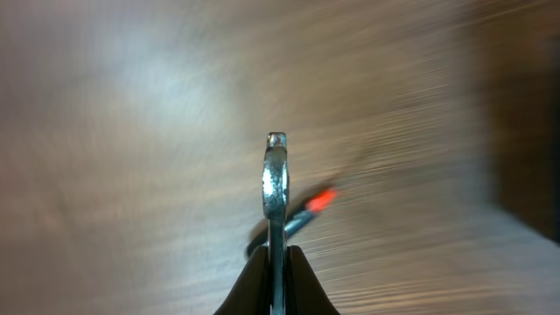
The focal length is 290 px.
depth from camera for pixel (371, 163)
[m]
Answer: 0.239 meters.
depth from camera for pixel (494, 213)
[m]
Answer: 0.248 meters.
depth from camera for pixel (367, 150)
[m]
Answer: 0.236 meters.
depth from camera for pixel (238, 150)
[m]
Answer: 0.242 meters.
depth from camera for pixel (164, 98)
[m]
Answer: 0.231 meters.
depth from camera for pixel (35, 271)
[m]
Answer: 0.293 meters.
